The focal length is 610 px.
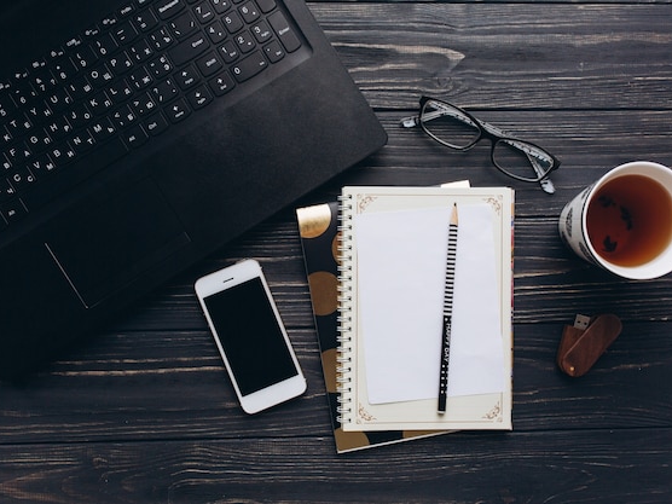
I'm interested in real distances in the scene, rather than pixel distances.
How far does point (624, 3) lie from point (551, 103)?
0.14m

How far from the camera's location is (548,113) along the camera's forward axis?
646mm

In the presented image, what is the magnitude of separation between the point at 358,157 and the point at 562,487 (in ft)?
1.31

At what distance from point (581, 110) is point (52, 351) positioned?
591 mm

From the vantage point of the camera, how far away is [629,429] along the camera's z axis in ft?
2.07

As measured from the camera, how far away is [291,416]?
63 centimetres

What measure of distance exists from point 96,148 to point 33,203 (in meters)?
0.08

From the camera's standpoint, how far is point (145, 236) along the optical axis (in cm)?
59

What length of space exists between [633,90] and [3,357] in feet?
2.28

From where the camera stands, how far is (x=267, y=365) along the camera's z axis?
2.05 feet

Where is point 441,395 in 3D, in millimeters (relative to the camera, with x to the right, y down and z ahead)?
(107, 145, 616)

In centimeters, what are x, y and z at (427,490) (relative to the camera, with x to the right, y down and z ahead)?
(9, 24, 63)

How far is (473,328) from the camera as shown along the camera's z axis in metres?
0.62

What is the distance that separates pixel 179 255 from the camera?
0.59 m

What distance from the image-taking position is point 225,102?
0.59 meters

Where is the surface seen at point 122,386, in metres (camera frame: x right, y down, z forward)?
(-0.22, 0.14, 0.63)

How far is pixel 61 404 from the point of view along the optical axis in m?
0.63

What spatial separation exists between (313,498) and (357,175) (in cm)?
33
